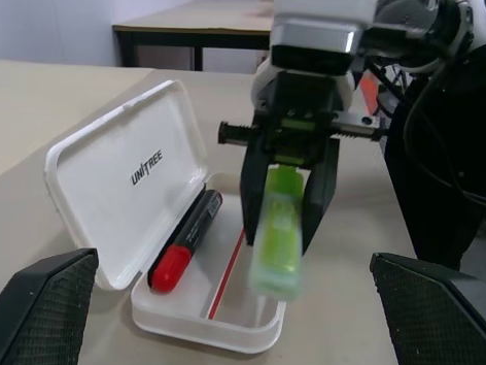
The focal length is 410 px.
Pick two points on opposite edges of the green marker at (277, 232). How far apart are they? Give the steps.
Physical size ~ 2.2 cm
Opposite edges: (257, 232), (301, 233)
Apparent size = sqrt((301 - 257)**2 + (233 - 232)**2) = 44 px
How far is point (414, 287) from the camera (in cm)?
8.3
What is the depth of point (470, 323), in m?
0.066
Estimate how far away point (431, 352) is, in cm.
7.5
